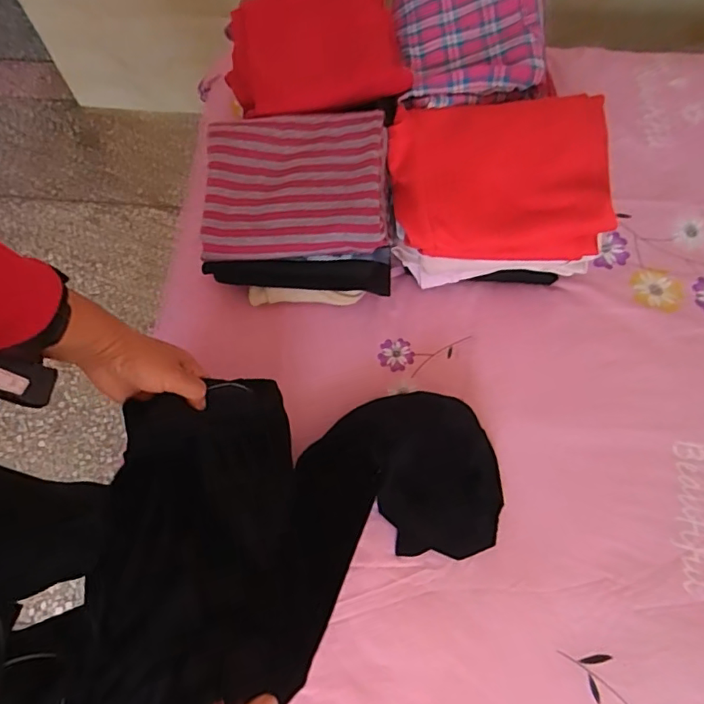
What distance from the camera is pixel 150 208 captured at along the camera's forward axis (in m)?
1.341

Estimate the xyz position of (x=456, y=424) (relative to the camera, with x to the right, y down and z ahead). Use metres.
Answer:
(0.121, 0.084, 0.612)

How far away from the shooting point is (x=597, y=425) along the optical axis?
63.1 cm

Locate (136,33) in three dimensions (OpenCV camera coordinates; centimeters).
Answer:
(-48.6, -71.9, 118.6)

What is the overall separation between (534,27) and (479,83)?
100mm

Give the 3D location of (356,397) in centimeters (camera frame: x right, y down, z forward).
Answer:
(0.6, 5.7, 66.0)

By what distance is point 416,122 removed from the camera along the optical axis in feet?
2.011

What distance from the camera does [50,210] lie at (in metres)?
1.339

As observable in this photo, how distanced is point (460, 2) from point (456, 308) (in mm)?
391

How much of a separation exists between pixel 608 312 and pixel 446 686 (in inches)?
18.97

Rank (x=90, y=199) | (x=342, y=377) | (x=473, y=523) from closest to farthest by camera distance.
(x=473, y=523)
(x=342, y=377)
(x=90, y=199)

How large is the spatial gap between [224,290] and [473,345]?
334 mm

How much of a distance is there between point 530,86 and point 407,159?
18.6cm

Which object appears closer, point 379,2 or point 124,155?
point 379,2

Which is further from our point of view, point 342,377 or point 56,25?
point 56,25

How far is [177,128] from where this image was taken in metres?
1.413

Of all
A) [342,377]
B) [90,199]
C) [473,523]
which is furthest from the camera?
[90,199]

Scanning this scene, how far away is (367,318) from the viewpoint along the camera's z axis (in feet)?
2.233

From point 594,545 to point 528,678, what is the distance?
157mm

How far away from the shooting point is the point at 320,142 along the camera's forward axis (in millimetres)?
607

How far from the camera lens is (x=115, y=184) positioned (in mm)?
1384

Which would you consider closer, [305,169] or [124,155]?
[305,169]

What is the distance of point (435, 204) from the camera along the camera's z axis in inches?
23.90
